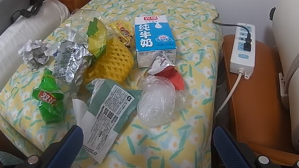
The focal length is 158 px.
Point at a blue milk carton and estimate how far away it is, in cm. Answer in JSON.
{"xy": [155, 40], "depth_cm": 24.7}
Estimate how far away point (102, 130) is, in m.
0.176
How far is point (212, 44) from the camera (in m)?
0.309
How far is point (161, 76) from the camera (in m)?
0.205
